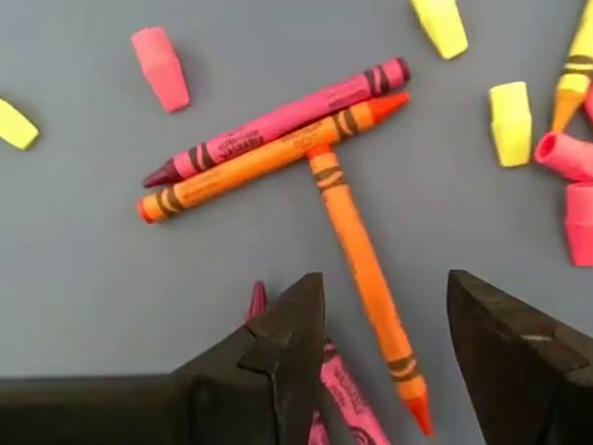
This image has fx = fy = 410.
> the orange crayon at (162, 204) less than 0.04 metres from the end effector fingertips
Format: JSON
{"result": false}
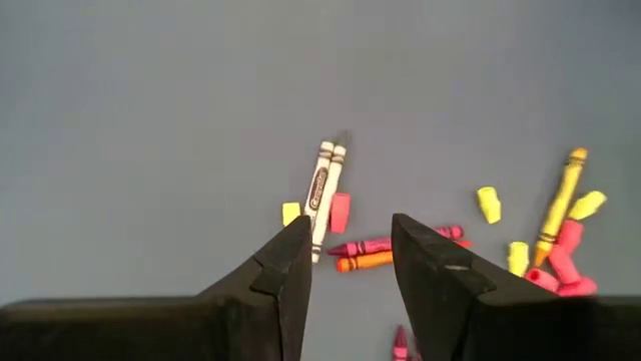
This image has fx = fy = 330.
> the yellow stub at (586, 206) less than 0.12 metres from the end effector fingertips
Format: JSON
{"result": false}
